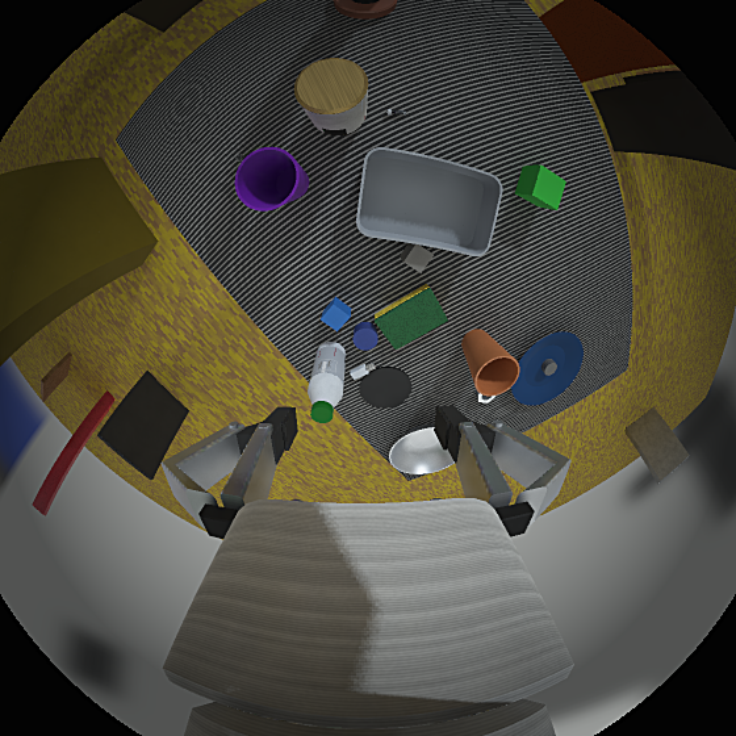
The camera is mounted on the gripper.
distance from camera to the cylinder @ (366, 335)? Give it in mm. Format: JSON

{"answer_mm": 420}

In the gripper's frame of reference, is the sponge @ (410, 317) up or down from the jaws' axis, and how much? Give it in mm. Format: JSON Count down as positive.

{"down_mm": -37}

Advance the TCP 400 mm along its approach direction: would it remain short of the block @ (335, 314)? Format: JSON

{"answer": false}

What is the lateral distance, with direction, from the gripper tips to the block @ (335, 314)? Give it in mm. Format: JSON Positive means right.

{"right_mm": -44}

Looking down the gripper's axis, how far ahead of the tips is the bottle? Give it in mm. Format: JSON

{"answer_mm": 222}

Sideways move to line up with the cup @ (270, 179), please. Give it in mm. Format: JSON Positive means right.

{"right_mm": -124}

Left or right of the gripper: the cup @ (494, 371)? Format: JSON

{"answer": "right"}

